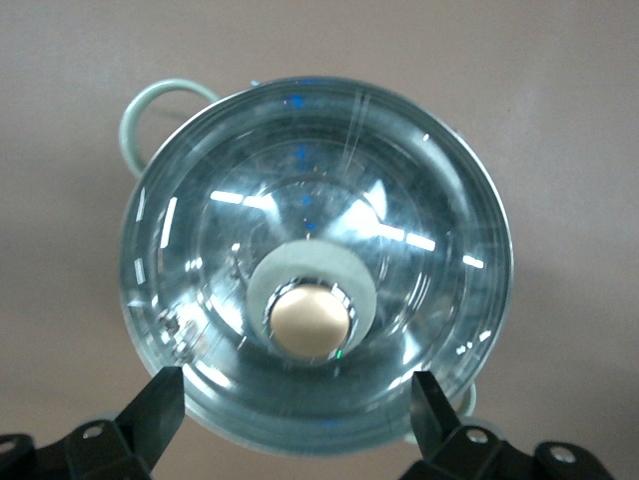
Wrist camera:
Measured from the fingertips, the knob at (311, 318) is 33 mm away.
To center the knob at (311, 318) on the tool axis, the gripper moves 5 mm to the right and 26 mm up.
